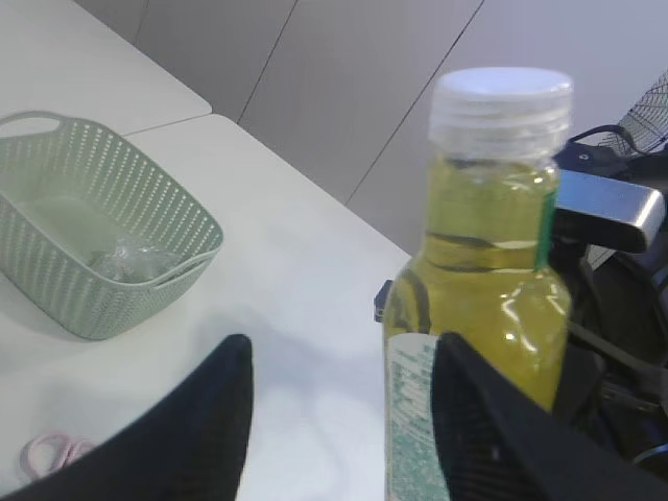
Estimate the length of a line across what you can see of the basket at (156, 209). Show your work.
Real size ≈ 17.5 cm
Opposite edges: (19, 290), (140, 151)
Apparent size = √((140 - 19)² + (290 - 151)²) = 184 px
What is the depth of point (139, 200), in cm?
54.6
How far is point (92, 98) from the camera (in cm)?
73.0
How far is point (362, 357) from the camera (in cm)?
61.2
